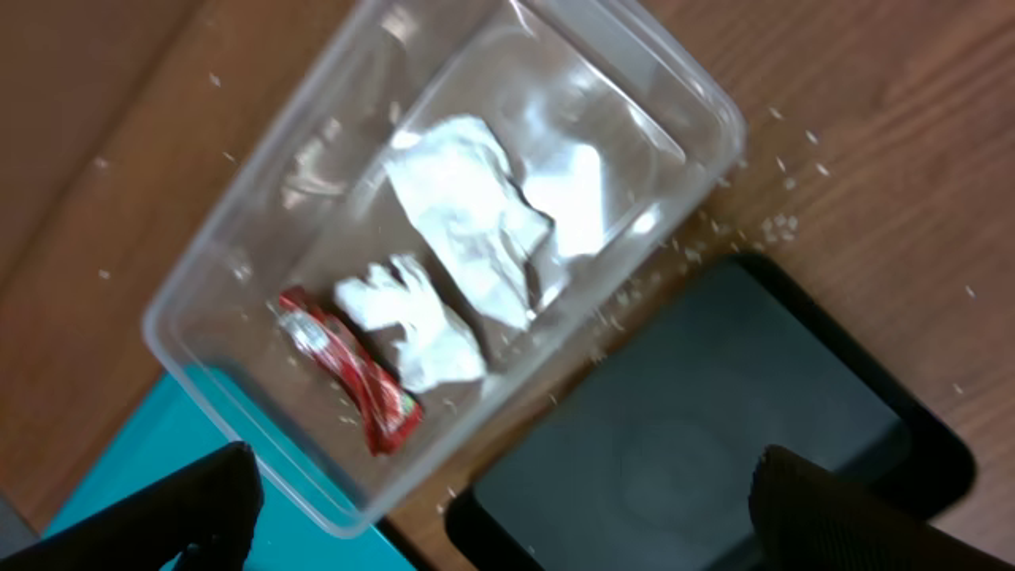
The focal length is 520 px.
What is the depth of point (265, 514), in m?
0.427
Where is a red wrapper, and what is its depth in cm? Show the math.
Position in the image: (325, 341)
Edge pixels: (281, 307), (405, 439)
Size in pixels = √((405 − 281)² + (439 − 307)²) = 181 px
Actual size ≈ 13.9 cm
Distance = focal length × actual size ÷ size in pixels = 520 × 13.9 ÷ 181 = 39.9 cm
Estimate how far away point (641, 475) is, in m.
0.349
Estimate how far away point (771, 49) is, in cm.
30.2
